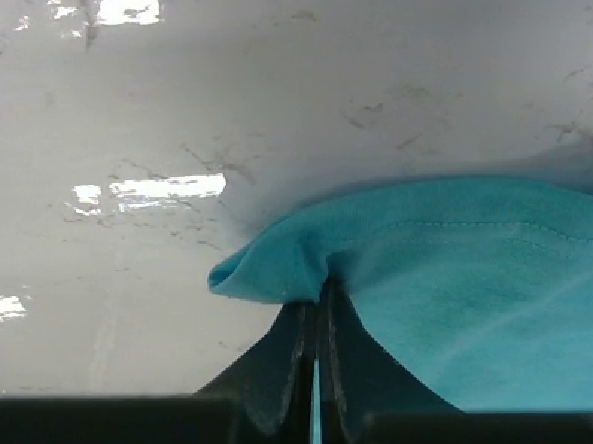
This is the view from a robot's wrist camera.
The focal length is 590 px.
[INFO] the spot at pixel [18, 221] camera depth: 0.127 meters
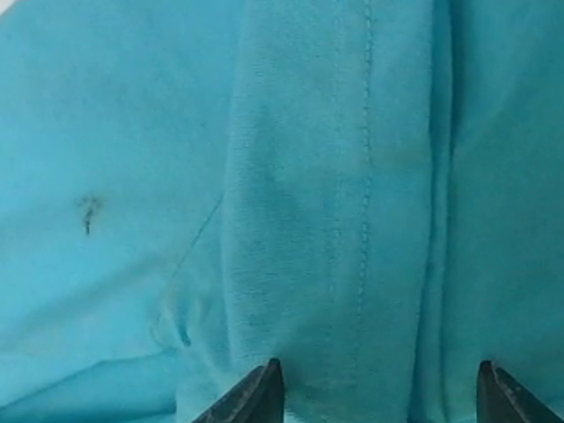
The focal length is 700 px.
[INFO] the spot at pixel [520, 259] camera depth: 0.141 meters
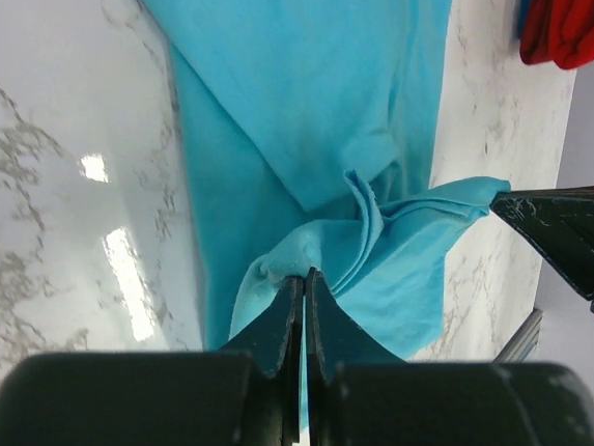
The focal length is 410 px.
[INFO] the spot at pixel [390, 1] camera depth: 0.226 meters
